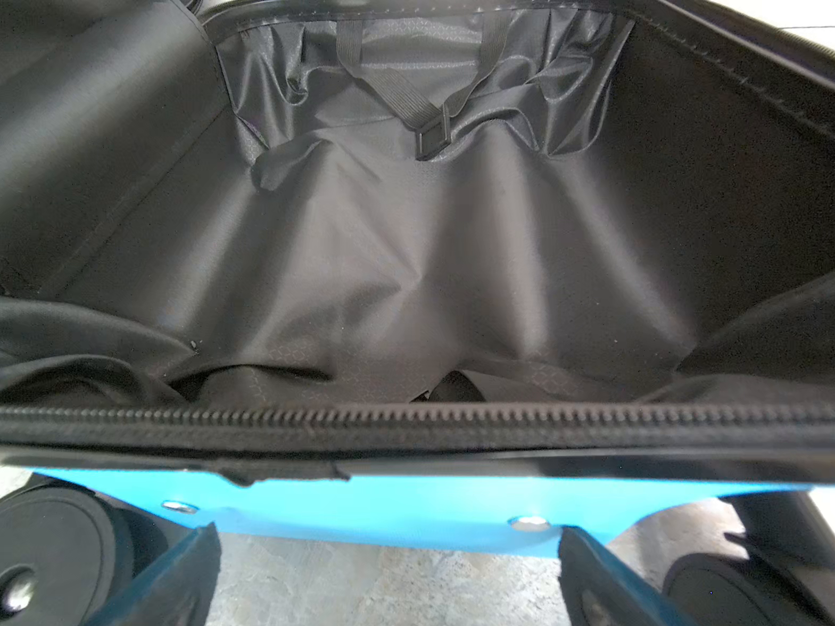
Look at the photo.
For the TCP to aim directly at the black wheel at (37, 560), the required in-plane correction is ten centimetres left and one centimetre down.
